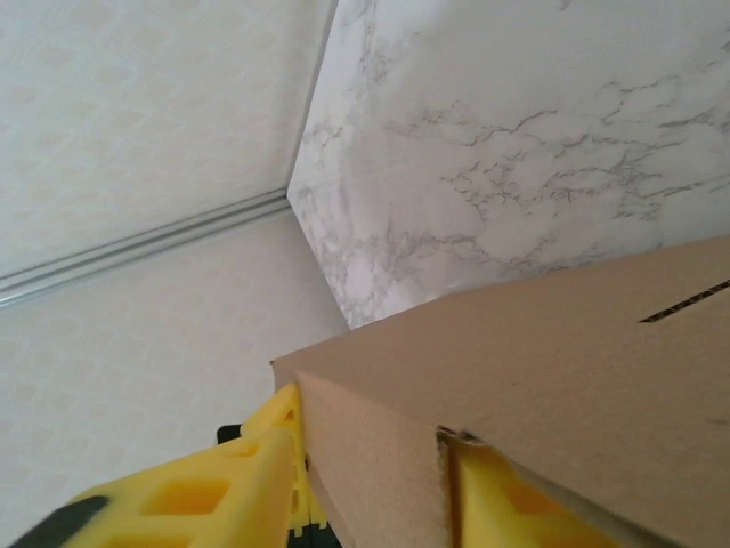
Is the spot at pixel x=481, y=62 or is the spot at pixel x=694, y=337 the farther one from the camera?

spot at pixel x=481, y=62

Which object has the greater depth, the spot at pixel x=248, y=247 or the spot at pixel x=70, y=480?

spot at pixel x=248, y=247

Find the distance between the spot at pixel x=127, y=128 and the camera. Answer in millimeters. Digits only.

455

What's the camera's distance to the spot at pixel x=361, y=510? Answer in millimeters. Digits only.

131

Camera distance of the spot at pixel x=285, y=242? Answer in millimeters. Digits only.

792

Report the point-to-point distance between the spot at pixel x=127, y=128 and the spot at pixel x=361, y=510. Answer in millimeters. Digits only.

461

